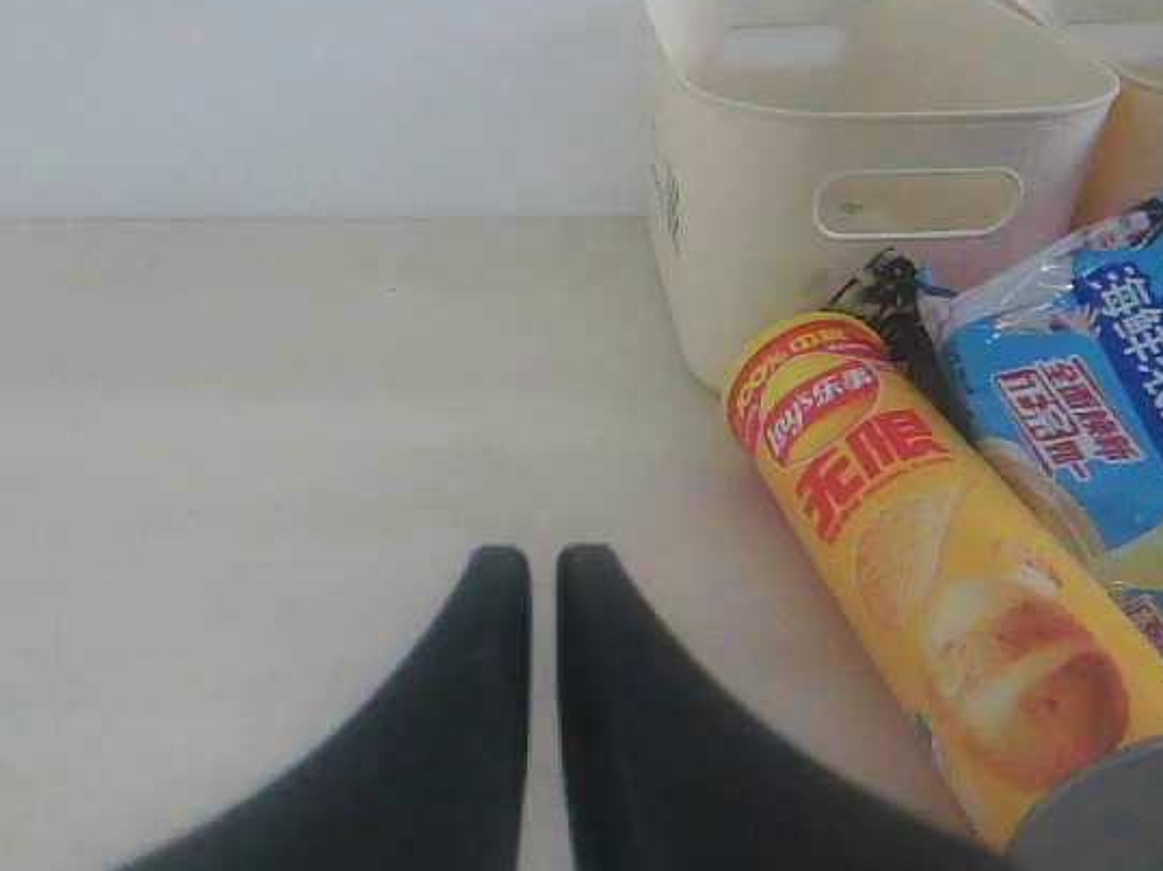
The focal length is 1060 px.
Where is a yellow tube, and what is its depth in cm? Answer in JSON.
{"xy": [965, 621], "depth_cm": 30.6}
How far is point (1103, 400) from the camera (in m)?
0.330
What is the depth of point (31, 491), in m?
0.459
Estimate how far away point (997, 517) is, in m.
0.324
